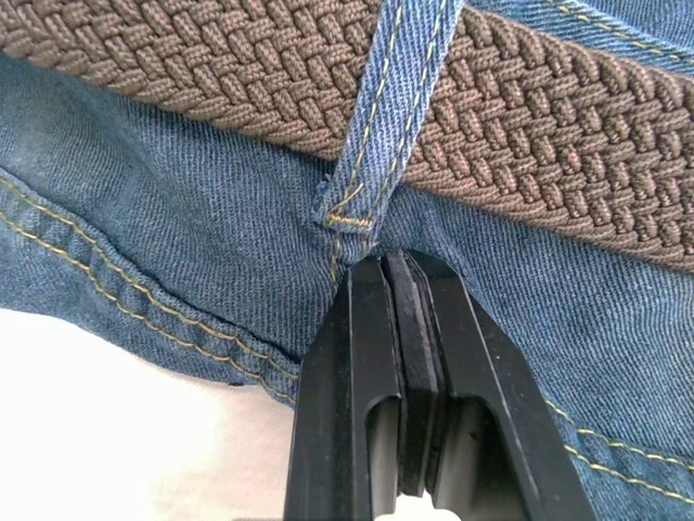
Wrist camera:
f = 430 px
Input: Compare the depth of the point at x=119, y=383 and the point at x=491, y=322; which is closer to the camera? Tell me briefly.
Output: It's the point at x=491, y=322.
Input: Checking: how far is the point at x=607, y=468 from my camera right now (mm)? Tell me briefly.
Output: 92 millimeters, roughly.
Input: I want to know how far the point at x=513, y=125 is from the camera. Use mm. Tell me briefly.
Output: I'd estimate 81 millimeters.
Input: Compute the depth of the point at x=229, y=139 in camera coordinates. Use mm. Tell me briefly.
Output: Around 86 millimeters.
